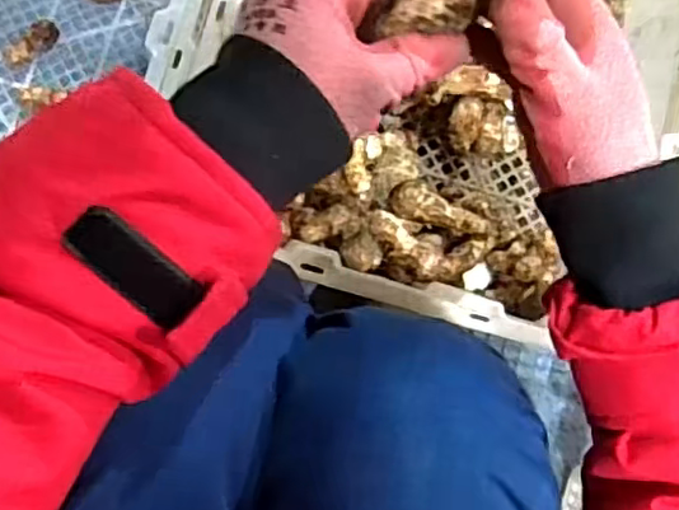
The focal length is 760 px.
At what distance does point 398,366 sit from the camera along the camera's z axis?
13.11 inches

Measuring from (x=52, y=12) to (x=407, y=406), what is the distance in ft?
2.18

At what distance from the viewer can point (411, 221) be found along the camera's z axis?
62.9 centimetres

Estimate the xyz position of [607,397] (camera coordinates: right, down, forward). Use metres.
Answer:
(0.126, 0.067, 0.355)

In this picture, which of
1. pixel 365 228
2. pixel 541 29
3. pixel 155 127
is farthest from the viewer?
pixel 365 228

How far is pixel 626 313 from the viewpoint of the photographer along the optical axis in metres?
0.32

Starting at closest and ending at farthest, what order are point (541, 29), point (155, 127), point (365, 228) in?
point (155, 127) < point (541, 29) < point (365, 228)

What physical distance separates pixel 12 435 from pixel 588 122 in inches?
9.74

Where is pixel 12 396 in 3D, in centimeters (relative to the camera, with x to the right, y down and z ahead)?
(-10.5, 4.5, 25.0)

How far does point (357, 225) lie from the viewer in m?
0.62

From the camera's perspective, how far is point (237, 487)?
1.138 ft

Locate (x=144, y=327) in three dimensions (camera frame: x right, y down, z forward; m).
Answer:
(-0.069, 0.025, 0.272)

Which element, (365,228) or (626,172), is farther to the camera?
(365,228)

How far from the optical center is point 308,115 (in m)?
0.30

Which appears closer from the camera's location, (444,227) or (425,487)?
(425,487)

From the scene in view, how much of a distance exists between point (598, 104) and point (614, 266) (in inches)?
2.76

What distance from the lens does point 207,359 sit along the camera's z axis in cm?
33.3

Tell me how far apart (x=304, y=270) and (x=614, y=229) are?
0.23 meters

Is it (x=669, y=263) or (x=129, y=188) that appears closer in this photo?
(x=129, y=188)

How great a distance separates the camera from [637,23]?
24.90 inches

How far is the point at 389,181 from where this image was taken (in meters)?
0.64

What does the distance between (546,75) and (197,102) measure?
142 millimetres

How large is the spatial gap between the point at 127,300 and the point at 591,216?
20.3cm
